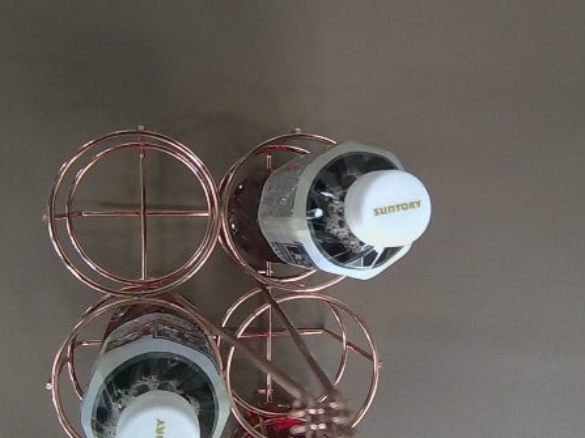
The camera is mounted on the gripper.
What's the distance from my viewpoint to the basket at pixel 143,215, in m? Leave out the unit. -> 0.433
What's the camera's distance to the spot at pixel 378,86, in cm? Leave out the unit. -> 45.6
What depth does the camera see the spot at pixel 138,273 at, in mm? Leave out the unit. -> 437
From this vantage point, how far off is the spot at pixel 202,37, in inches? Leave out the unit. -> 17.4
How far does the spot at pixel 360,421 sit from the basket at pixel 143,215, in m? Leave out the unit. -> 0.222
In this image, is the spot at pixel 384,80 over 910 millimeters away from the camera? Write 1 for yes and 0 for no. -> 0
